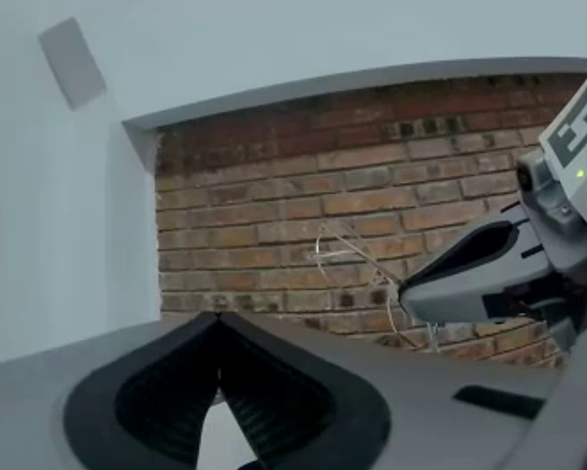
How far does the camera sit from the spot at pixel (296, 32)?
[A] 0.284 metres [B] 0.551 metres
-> [B]
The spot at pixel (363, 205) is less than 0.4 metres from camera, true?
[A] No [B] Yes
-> [A]
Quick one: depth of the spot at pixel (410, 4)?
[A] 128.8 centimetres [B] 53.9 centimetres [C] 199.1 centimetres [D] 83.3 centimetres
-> [B]
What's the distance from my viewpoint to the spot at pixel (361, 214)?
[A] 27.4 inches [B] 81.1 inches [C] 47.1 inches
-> [A]
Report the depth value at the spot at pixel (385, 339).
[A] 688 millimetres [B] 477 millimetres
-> [A]
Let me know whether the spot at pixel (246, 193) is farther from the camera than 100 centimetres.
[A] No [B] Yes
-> [A]
